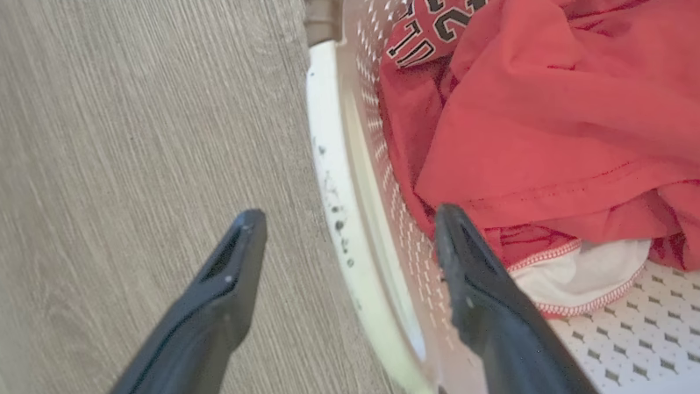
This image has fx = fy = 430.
depth to point (591, 119): 18.5 centimetres
dist point (515, 125) to point (546, 175): 2.9 centimetres
straight-line distance point (608, 225) to point (591, 119): 5.9 centimetres
distance between point (622, 29) and point (74, 384): 42.5 centimetres
point (546, 175) depth estimate: 20.1 centimetres
